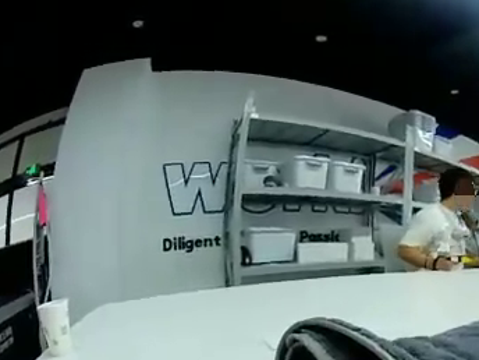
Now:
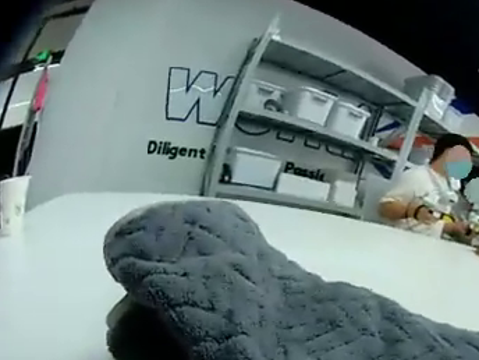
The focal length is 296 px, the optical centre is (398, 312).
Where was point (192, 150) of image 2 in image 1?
[207, 239]
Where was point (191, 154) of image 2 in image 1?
[207, 243]
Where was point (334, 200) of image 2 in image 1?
[355, 257]
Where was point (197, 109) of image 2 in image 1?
[200, 200]
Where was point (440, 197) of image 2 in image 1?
[453, 231]
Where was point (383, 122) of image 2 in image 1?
[379, 169]
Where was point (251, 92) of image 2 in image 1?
[248, 173]
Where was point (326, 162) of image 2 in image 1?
[337, 222]
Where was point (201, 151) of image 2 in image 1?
[215, 239]
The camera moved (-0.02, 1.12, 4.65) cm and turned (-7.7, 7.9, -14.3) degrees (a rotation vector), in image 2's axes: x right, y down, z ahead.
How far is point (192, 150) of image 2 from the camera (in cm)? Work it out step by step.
Match in image 1: (207, 239)
Lens distortion: too large to triangulate
Depth by eye ≈ 164.2 cm
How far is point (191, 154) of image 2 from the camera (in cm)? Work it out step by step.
Match in image 1: (207, 243)
Lens distortion: too large to triangulate
Depth by eye ≈ 165.3 cm
